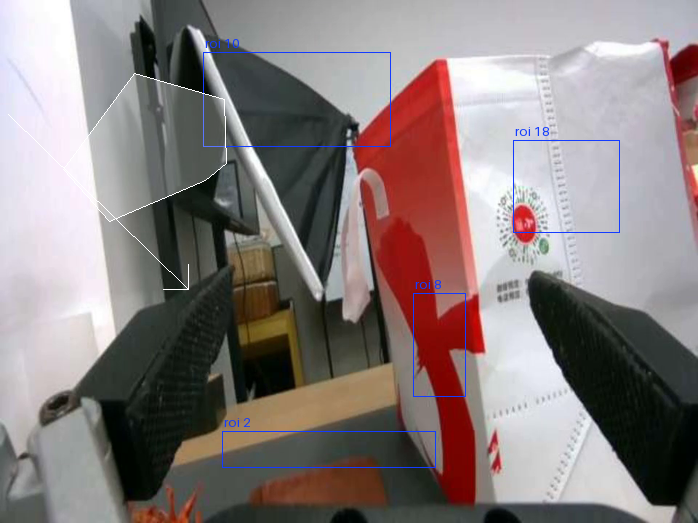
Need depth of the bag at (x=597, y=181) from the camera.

Roughly 30.6 cm from the viewpoint.

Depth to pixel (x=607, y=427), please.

Pixel (x=607, y=427) sits about 9.3 cm away.

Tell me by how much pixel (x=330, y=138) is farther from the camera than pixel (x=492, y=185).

It's 107.3 cm deeper.

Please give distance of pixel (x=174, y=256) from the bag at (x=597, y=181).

I'd say 101.1 cm.

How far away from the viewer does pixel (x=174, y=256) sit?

Depth: 101.6 cm.

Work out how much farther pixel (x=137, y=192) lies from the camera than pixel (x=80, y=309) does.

Roughly 15.5 cm farther from the camera.

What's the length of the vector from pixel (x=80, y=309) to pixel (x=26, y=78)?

I'd say 45.9 cm.

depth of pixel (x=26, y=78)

It's roughly 89.6 cm from the lens.

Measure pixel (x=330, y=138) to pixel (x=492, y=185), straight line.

113.3 cm

